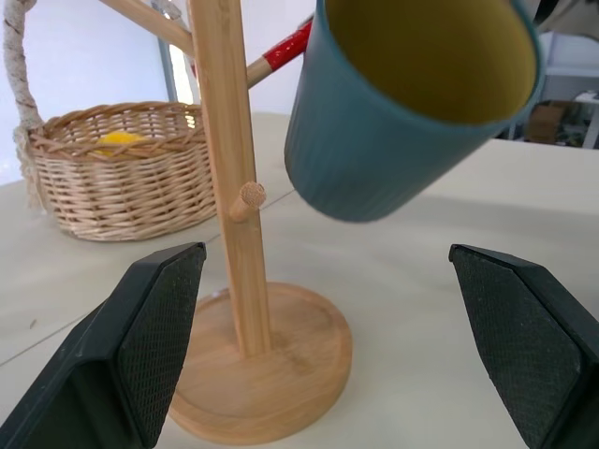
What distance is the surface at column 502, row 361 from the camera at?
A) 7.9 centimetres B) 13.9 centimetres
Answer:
A
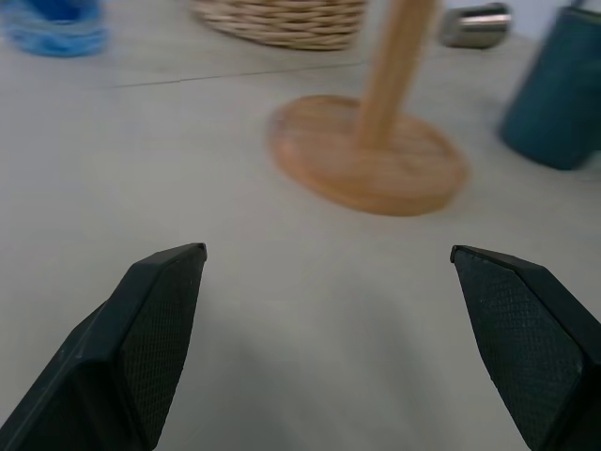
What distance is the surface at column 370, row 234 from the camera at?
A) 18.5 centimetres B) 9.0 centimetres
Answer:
A
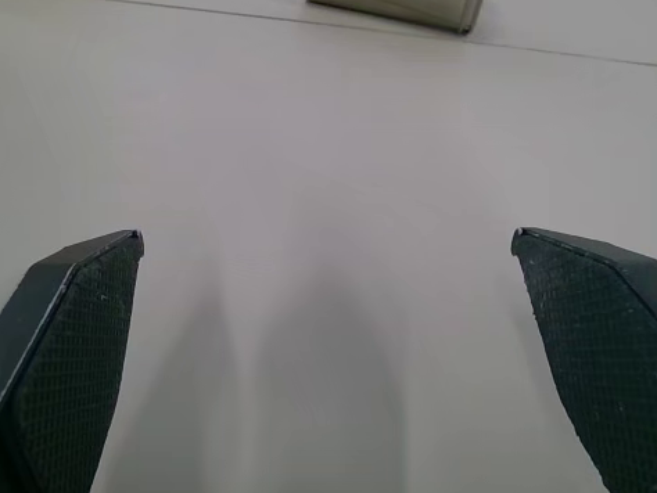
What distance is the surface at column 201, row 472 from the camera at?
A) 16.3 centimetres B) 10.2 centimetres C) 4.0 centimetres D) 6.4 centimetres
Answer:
B
